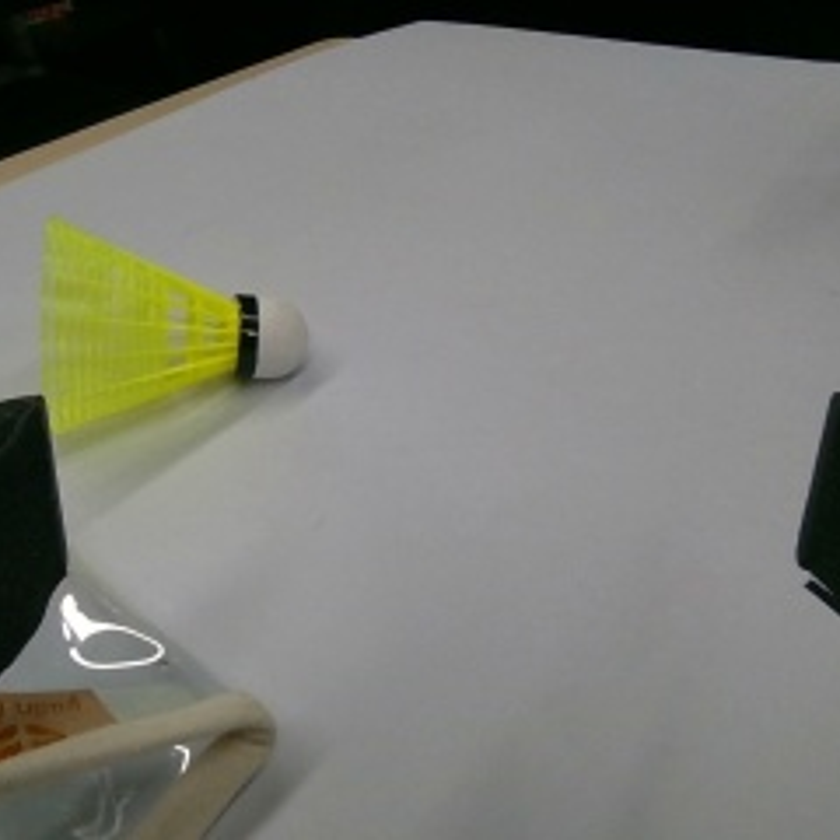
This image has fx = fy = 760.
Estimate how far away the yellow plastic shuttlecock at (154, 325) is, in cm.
22.3
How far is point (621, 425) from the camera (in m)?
0.225
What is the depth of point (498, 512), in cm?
20.1
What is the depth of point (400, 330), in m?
0.270
